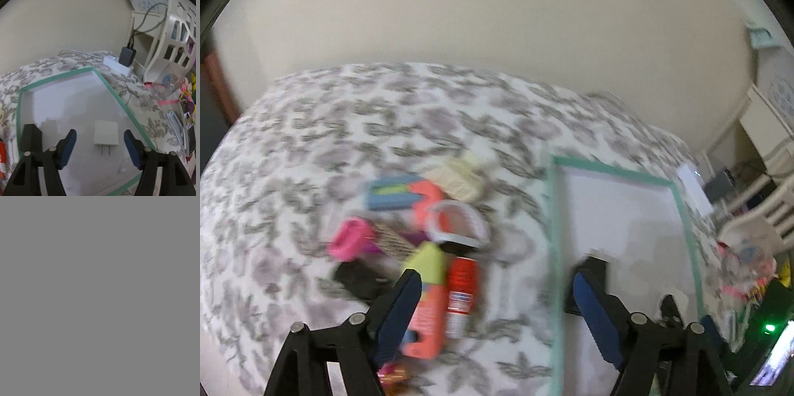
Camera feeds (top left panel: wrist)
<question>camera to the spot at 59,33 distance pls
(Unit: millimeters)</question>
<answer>Close to 341 millimeters.</answer>
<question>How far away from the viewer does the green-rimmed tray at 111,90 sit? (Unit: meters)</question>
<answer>Roughly 0.221 meters from the viewpoint.</answer>
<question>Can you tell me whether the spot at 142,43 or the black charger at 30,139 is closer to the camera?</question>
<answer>I'd say the black charger at 30,139.</answer>
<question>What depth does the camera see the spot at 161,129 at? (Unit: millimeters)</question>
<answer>Looks like 187 millimeters.</answer>
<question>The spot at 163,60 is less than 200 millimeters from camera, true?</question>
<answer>nope</answer>
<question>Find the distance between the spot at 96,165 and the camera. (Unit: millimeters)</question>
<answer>The camera is 129 millimeters from the spot at 96,165.</answer>
